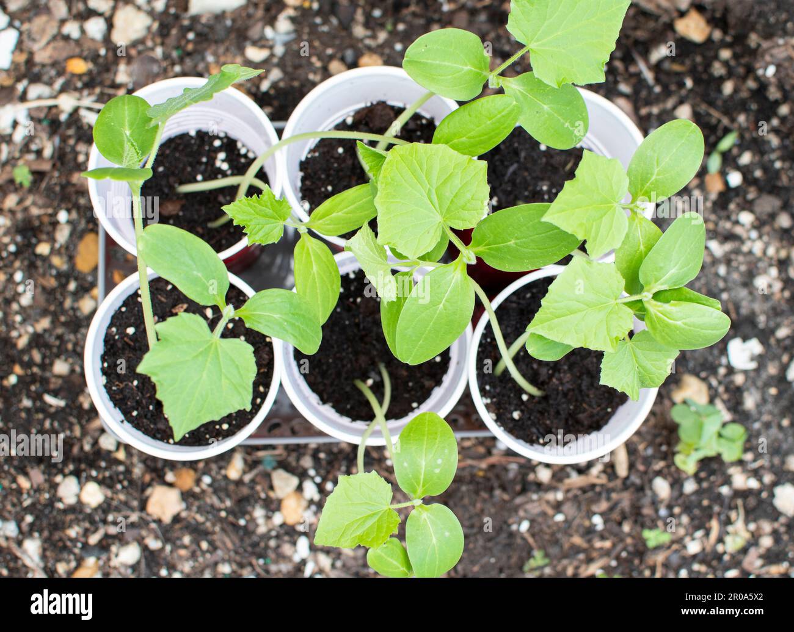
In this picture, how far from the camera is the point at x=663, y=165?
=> 36.7 centimeters.
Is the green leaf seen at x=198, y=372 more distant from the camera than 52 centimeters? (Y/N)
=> N.
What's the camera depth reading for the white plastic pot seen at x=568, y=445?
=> 45.7 centimeters.
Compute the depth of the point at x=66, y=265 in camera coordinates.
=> 52.8 centimeters.
